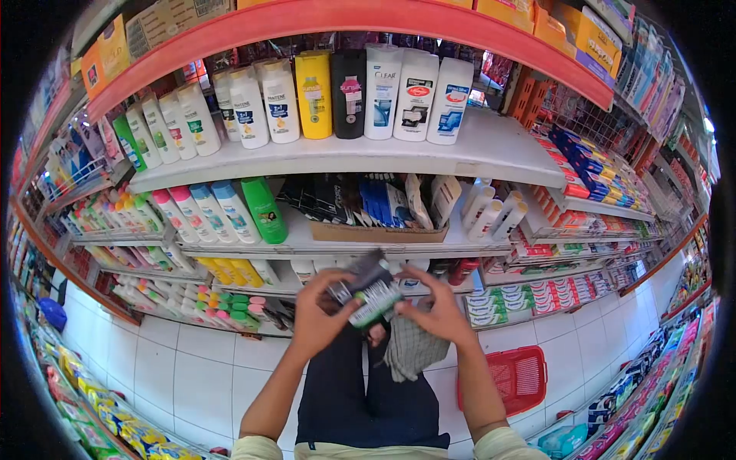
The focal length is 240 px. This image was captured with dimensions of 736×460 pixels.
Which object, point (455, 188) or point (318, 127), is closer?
point (318, 127)

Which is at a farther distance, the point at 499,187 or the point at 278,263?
the point at 278,263

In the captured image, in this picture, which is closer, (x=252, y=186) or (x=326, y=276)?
(x=326, y=276)

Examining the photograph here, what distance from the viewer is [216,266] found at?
23.33 inches

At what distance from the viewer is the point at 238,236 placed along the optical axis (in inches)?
18.64

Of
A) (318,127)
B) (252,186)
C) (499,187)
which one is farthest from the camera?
(499,187)

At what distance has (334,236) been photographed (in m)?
0.490

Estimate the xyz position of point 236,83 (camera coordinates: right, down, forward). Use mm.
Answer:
(-172, -200, 225)

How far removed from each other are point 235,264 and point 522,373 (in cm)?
127.8

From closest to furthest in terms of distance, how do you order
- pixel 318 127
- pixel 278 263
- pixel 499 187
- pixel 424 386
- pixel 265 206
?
1. pixel 318 127
2. pixel 265 206
3. pixel 424 386
4. pixel 499 187
5. pixel 278 263

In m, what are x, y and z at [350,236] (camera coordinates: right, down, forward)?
(-0.033, 0.001, 0.485)

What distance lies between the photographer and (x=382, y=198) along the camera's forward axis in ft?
1.604

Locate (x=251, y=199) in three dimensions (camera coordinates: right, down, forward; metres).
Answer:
(-0.217, -0.069, 0.401)

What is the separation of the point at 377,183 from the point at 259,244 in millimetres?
294

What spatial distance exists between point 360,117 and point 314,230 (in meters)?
0.271

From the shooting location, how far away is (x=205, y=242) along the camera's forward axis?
1.599 ft

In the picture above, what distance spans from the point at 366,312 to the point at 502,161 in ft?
1.074

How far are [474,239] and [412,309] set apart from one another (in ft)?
0.951

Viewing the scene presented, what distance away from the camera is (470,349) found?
12.16 inches

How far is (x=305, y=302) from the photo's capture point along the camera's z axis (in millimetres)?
309

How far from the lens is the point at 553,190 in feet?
1.328

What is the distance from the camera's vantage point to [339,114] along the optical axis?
0.289 m

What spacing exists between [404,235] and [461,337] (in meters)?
0.233
